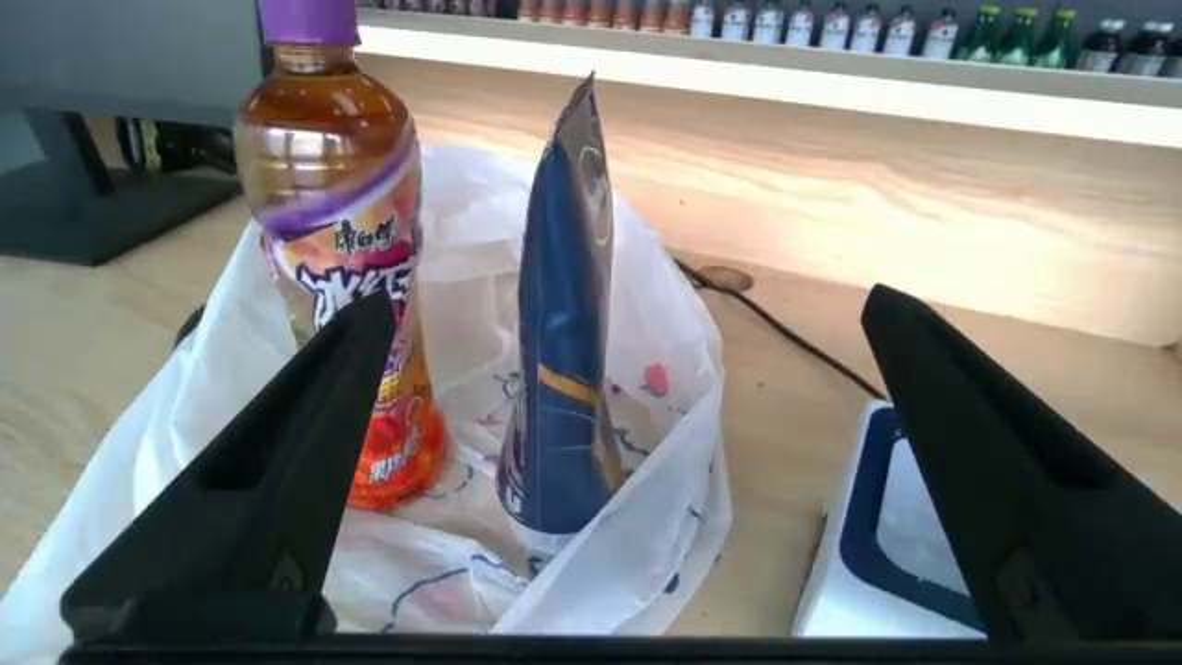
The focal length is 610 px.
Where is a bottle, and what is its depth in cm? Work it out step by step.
Location: (325, 141)
Opposite edges: (268, 260), (420, 245)
Apparent size = √((420 - 268)² + (260 - 245)²) = 153 px
Actual size ≈ 5.4 cm
Distance from the camera = focal length × actual size / apparent size = 610 × 5.4 / 153 = 21.5 cm
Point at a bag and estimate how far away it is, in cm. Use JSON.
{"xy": [429, 569], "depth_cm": 25.9}
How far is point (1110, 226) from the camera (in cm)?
42.1
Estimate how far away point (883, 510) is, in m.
0.229
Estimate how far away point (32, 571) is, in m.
0.222
